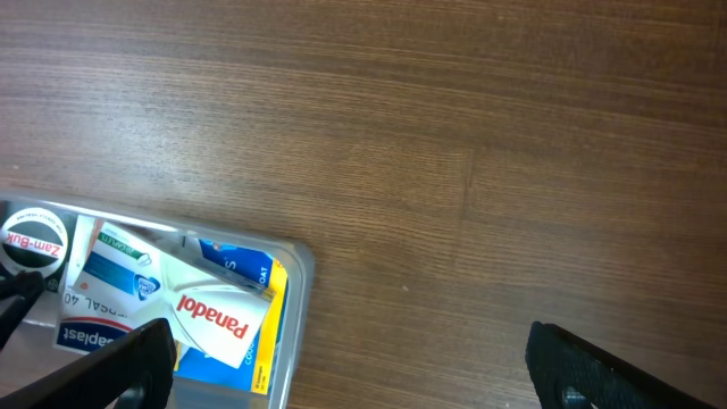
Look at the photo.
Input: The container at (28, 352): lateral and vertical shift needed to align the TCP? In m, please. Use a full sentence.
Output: The offset is 0.283 m to the left and 0.174 m down.
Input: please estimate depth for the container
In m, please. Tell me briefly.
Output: The camera is 0.311 m from the container.
